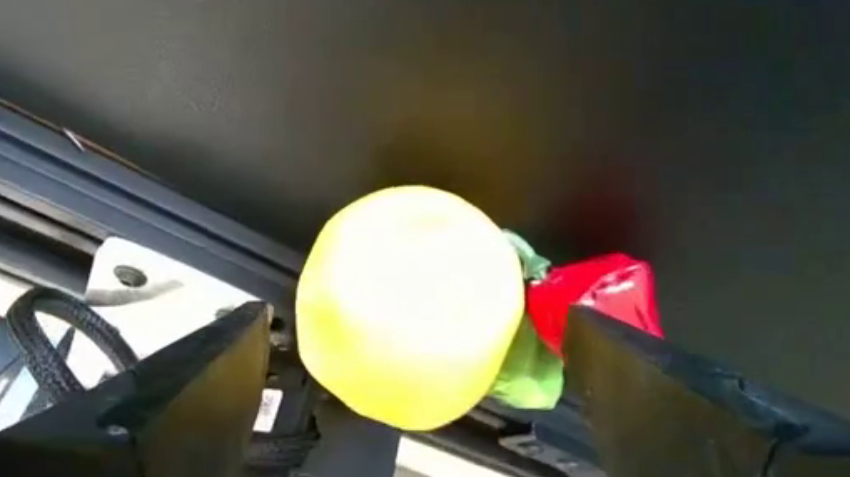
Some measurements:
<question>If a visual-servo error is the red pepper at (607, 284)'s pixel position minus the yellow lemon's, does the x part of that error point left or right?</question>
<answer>right</answer>
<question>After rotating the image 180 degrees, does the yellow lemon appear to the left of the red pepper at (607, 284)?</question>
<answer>no</answer>
